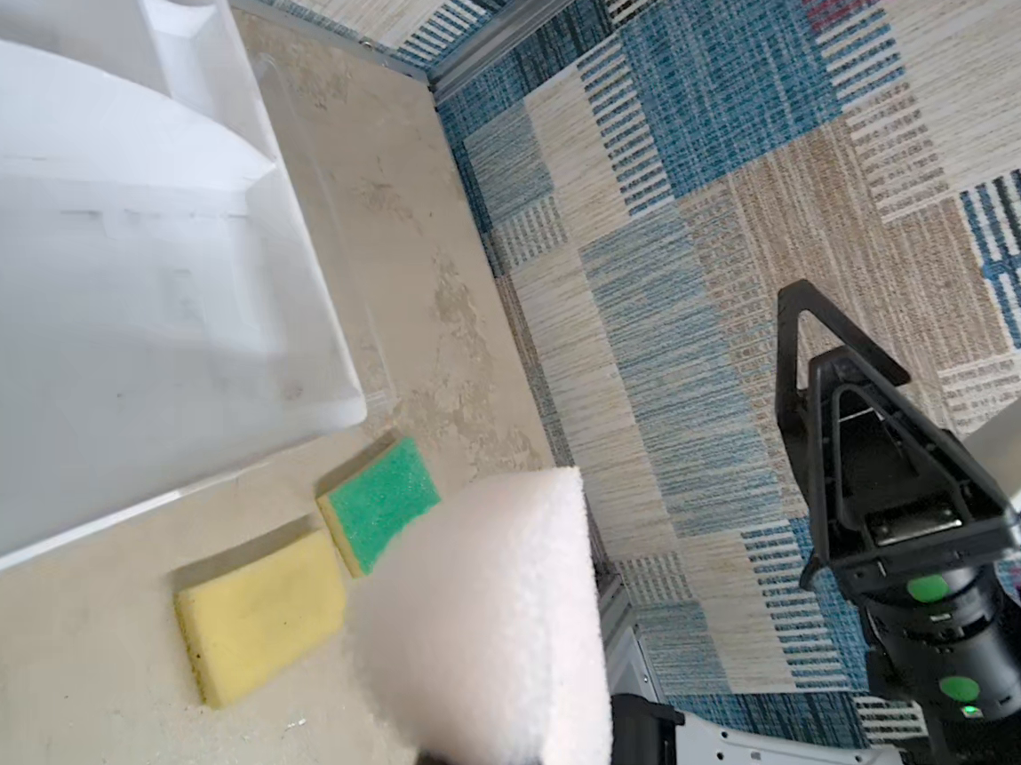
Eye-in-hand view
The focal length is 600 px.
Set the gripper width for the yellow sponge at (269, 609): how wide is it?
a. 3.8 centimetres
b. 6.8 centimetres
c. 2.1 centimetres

b

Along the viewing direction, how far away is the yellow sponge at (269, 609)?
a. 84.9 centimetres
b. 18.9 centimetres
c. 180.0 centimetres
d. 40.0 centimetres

d

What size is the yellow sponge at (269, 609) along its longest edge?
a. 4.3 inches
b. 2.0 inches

a

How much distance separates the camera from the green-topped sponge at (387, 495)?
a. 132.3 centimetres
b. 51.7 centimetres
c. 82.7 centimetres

b

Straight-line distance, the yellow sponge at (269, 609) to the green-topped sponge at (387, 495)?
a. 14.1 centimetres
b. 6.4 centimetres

a

